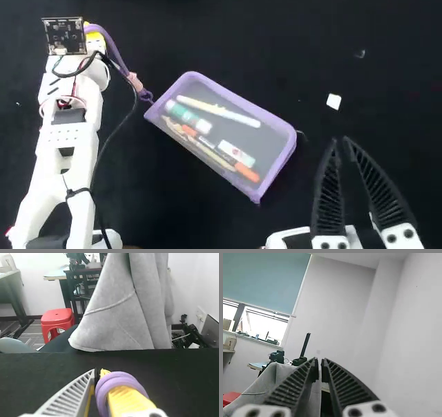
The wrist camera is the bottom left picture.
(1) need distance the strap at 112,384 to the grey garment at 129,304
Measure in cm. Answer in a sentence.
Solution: Measured in 3D, the distance from the strap at 112,384 to the grey garment at 129,304 is 30 cm.
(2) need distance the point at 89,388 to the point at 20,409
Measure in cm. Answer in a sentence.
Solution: Measured in 3D, the distance from the point at 89,388 to the point at 20,409 is 23 cm.
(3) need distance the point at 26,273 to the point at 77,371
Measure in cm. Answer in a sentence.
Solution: Measured in 3D, the distance from the point at 26,273 to the point at 77,371 is 186 cm.
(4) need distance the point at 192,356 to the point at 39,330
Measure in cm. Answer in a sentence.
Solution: Measured in 3D, the distance from the point at 192,356 to the point at 39,330 is 187 cm.
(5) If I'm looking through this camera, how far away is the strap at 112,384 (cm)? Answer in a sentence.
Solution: Looking through the camera, the strap at 112,384 is about 11 cm away.
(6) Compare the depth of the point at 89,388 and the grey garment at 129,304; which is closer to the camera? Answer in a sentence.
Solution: Of the point at 89,388 and the grey garment at 129,304, the camera is closer to the point at 89,388.
